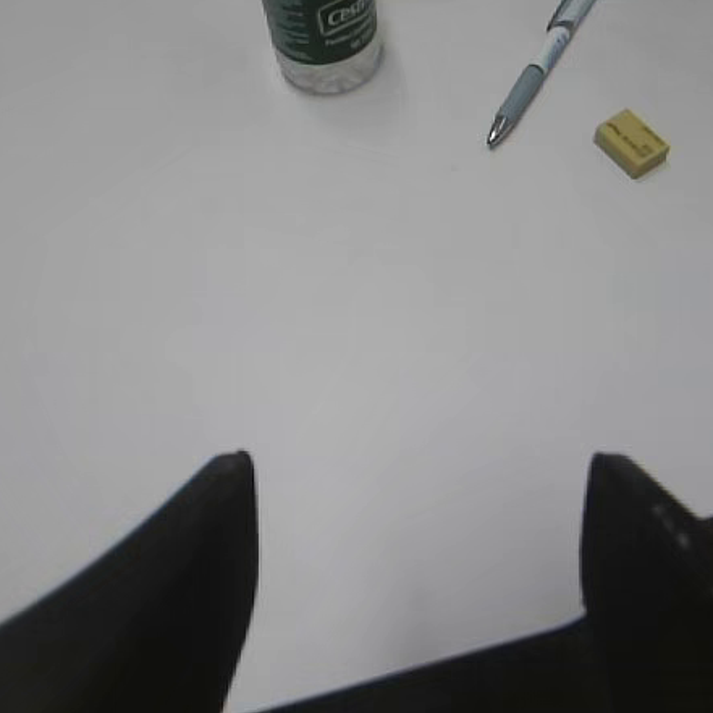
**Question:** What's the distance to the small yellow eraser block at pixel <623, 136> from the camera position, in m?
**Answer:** Estimated at 0.40 m.

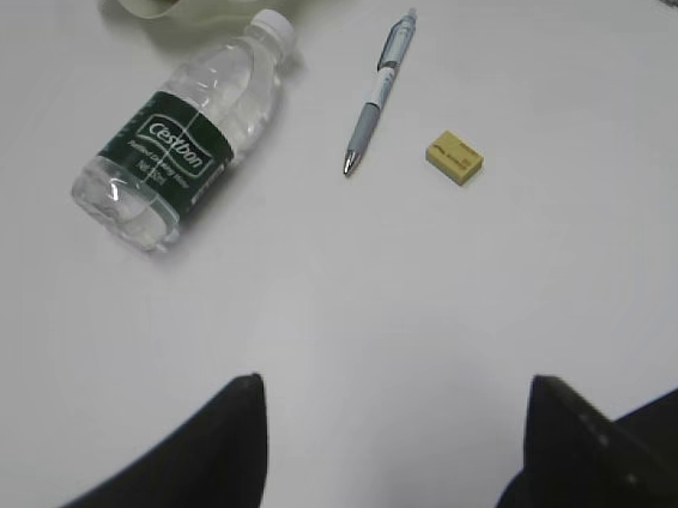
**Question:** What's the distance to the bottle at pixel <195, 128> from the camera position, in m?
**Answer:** Estimated at 0.34 m.

